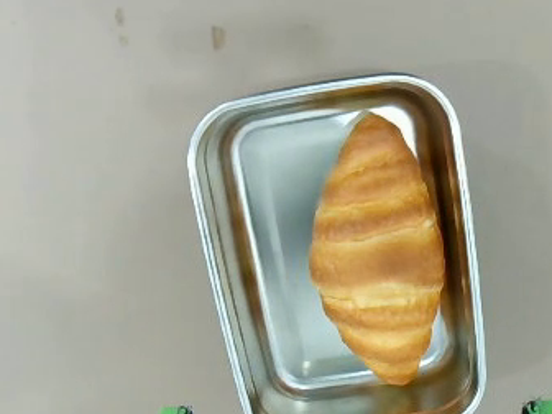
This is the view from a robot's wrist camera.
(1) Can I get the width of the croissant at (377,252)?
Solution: Approximately 6.6cm
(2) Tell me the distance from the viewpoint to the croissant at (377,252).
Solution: Approximately 28.8cm
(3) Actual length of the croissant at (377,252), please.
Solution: Approximately 13.8cm
